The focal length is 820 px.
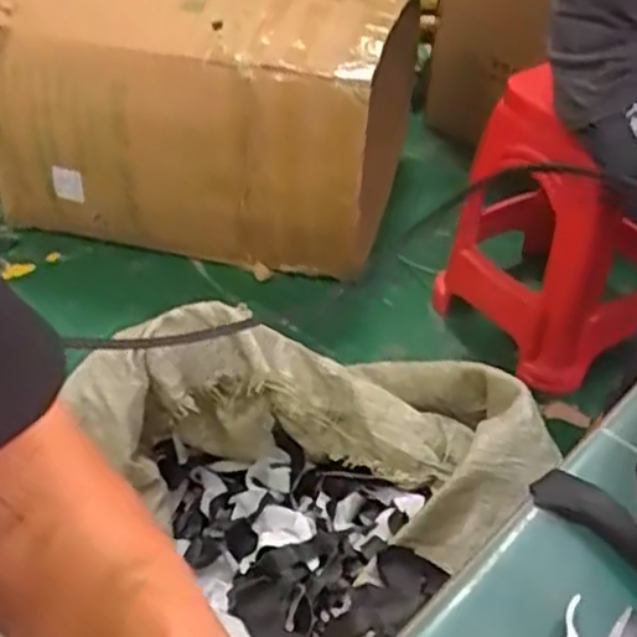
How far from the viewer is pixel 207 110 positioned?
163.2 cm

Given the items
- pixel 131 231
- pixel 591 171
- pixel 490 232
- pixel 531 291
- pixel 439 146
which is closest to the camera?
pixel 591 171

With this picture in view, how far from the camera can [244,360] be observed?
92.3 centimetres

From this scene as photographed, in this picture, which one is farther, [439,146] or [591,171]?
[439,146]

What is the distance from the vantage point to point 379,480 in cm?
89.4

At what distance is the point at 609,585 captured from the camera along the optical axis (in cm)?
37.8

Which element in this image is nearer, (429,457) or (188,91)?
(429,457)

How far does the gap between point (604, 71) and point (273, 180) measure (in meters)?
0.77

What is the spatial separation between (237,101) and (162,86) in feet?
0.52

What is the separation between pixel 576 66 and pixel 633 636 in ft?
3.55

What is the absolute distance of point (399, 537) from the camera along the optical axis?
75.8cm

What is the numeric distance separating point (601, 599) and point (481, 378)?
499 mm

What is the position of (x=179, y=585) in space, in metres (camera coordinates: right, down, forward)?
(-0.049, 0.095, 0.291)

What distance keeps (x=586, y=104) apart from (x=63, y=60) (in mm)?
1047

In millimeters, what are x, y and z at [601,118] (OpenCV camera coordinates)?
(415, -293, 1195)

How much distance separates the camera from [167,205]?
5.850ft

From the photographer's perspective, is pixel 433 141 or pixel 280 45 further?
pixel 433 141

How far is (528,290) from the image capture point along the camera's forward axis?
1.60 metres

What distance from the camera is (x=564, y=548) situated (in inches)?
15.63

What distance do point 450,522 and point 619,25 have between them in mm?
896

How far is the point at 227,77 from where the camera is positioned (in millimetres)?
1557

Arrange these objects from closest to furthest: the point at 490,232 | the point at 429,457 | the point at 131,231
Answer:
the point at 429,457
the point at 131,231
the point at 490,232

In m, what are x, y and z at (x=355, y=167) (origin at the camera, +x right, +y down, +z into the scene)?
(0.072, -0.294, 1.610)
